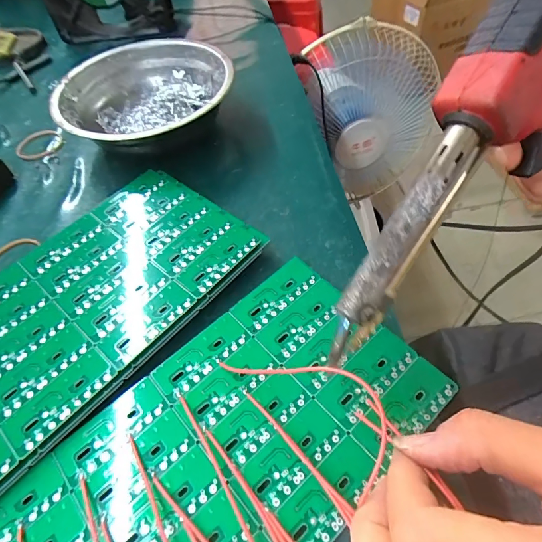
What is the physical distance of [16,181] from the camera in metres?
0.28

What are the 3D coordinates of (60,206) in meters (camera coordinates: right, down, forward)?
(-0.146, -0.045, 0.261)

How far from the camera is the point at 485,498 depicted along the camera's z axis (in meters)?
0.25

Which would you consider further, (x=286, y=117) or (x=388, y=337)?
(x=286, y=117)

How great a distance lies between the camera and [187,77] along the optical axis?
313 millimetres

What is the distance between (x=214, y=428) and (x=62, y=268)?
4.84 inches

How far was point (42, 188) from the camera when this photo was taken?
0.27 m

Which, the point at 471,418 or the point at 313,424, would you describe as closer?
the point at 471,418

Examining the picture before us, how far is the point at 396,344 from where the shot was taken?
0.17 metres

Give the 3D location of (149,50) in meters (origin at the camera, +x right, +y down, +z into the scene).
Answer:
(-0.101, -0.183, 0.314)

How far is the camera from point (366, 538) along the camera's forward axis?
0.12 metres

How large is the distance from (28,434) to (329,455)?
4.91 inches

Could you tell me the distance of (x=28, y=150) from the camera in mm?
301

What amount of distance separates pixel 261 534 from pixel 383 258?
11.2 cm

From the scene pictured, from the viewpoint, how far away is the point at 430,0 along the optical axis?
1267mm

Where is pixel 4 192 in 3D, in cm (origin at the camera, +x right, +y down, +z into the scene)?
(-19.2, -5.7, 27.2)

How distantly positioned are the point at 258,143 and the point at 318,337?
170 mm

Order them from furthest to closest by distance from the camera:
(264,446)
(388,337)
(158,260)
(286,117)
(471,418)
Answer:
(286,117) > (158,260) > (388,337) > (264,446) > (471,418)

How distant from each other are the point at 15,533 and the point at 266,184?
217mm

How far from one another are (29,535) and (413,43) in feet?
2.40

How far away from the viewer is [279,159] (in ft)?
0.90

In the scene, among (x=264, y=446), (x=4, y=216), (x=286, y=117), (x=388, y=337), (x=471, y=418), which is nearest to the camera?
(x=471, y=418)

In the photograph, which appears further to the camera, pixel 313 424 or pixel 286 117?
pixel 286 117
